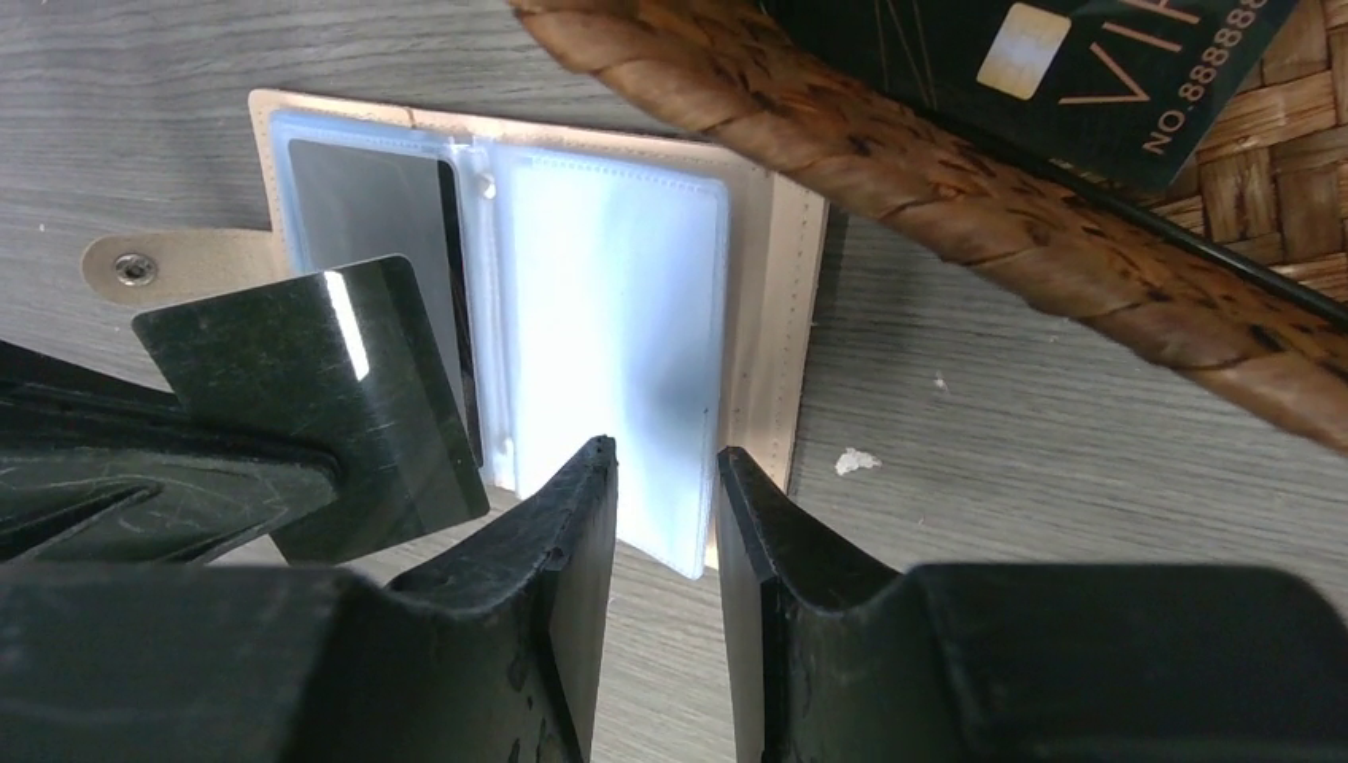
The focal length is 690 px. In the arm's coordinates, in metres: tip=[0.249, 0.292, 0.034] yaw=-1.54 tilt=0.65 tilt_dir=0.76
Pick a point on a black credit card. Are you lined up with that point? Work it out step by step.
Black credit card: at (1097, 80)
Spot straight below the gripper: (684, 441)
Gap right in the picture ≈ 0.066 m
Gap up in the picture ≈ 0.076 m
Picture right, in the arm's axes = (cos(yaw), sin(yaw)) = (cos(-1.54), sin(-1.54)) = (0.031, -1.000)
Picture up, in the arm's axes = (-sin(yaw), cos(yaw)) = (1.000, 0.031)
Move = gap right * picture right + gap up * picture up = 0.066 * (0.031, -1.000) + 0.076 * (1.000, 0.031) = (0.078, -0.064) m
Target = tip + move = (0.249, 0.292) + (0.078, -0.064) = (0.327, 0.228) m
Distance to move = sqrt(0.078^2 + (-0.064)^2) = 0.101 m
Lined up (within 0.02 m)? 0.101 >= 0.02, so no
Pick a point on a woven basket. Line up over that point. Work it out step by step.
Woven basket: at (700, 59)
Spot straight below the gripper: (684, 441)
Gap right in the picture ≈ 0.031 m
Gap up in the picture ≈ 0.077 m
Picture right, in the arm's axes = (cos(yaw), sin(yaw)) = (cos(-1.54), sin(-1.54)) = (0.031, -1.000)
Picture up, in the arm's axes = (-sin(yaw), cos(yaw)) = (1.000, 0.031)
Move = gap right * picture right + gap up * picture up = 0.031 * (0.031, -1.000) + 0.077 * (1.000, 0.031) = (0.078, -0.029) m
Target = tip + move = (0.249, 0.292) + (0.078, -0.029) = (0.327, 0.263) m
Distance to move = sqrt(0.078^2 + (-0.029)^2) = 0.083 m
Lined up to begin with (within 0.02 m)? 0.083 >= 0.02, so no
